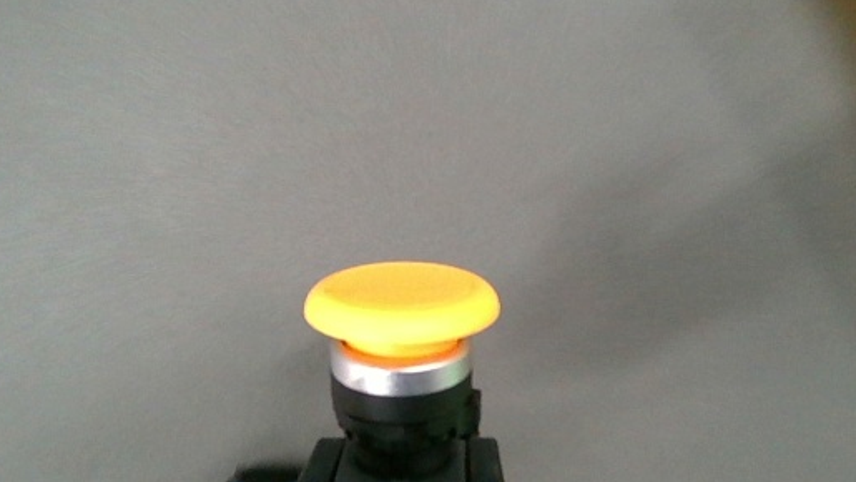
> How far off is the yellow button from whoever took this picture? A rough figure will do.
around 0.12 metres
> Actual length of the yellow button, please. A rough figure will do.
around 0.04 metres
